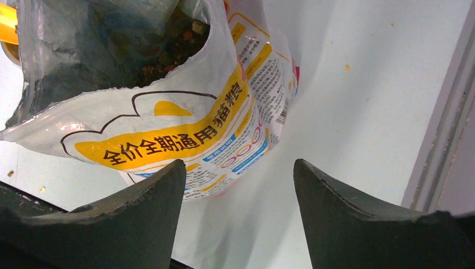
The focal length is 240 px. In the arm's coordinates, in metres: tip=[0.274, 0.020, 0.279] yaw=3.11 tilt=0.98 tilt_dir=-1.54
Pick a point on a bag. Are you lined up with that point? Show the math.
Bag: at (203, 117)
Going straight down, the gripper lands at: (250, 161)
Error right in the picture ≈ -0.022 m
Error up in the picture ≈ 0.028 m
Picture right, in the arm's axes = (cos(yaw), sin(yaw)) = (cos(3.11), sin(3.11)) = (-1.000, 0.032)
Picture up, in the arm's axes = (-sin(yaw), cos(yaw)) = (-0.032, -1.000)
Move = error right × picture right + error up × picture up = -0.022 × (-1.000, 0.032) + 0.028 × (-0.032, -1.000) = (0.021, -0.029) m
New position = tip + move = (0.274, 0.020) + (0.021, -0.029) = (0.295, -0.009) m
Length of the move = √(0.021² + (-0.029)²) = 0.036 m
Lined up (within 0.02 m)? 0.036 ≥ 0.02, so no
